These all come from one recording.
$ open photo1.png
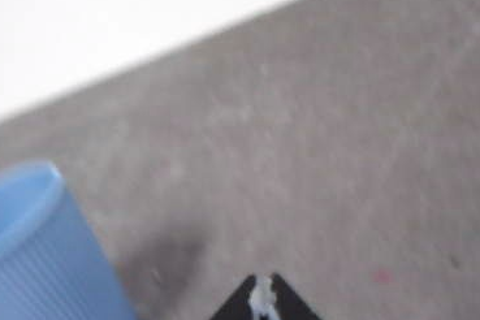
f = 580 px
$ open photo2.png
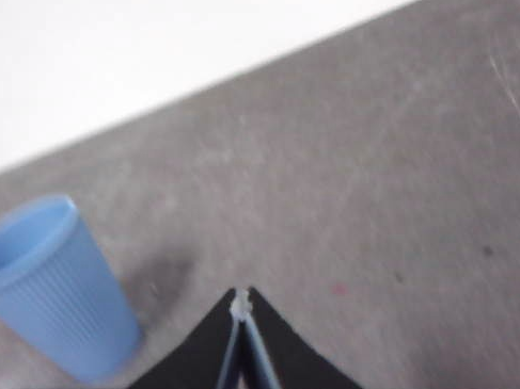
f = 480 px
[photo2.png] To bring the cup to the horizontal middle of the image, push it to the right.
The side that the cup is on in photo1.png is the left.
